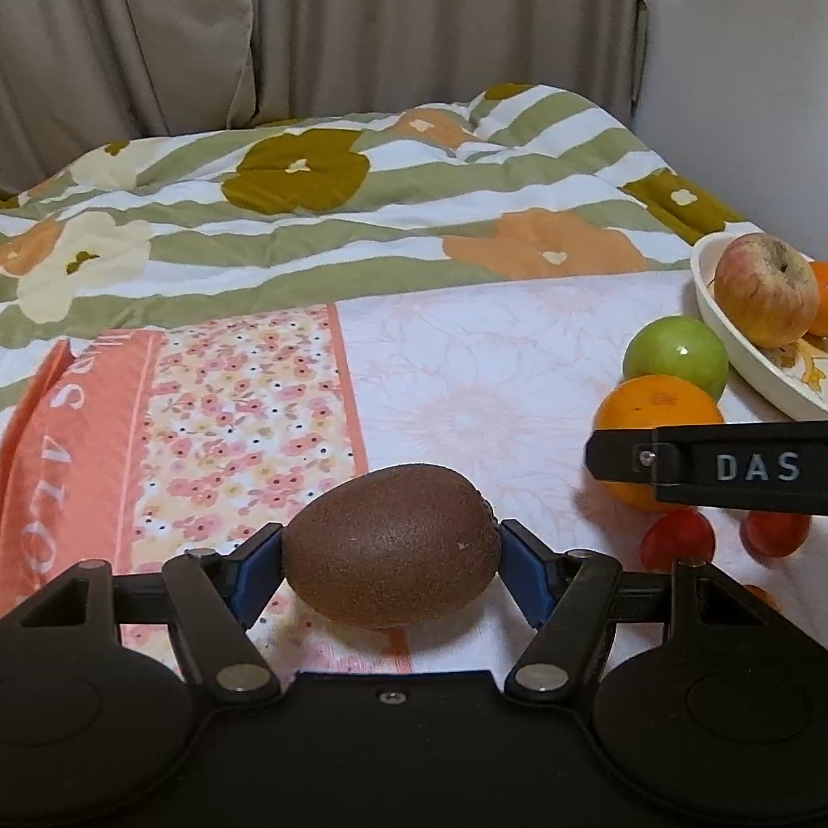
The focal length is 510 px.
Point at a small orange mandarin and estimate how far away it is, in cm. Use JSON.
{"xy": [651, 401], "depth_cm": 18.2}
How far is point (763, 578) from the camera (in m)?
0.171
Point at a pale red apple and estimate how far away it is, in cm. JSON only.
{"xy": [764, 284], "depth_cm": 22.0}
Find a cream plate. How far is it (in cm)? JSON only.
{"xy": [813, 358], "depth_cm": 25.4}
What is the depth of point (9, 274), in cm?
65.9
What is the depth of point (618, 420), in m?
0.181
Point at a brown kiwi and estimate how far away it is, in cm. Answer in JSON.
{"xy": [402, 544], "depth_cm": 12.8}
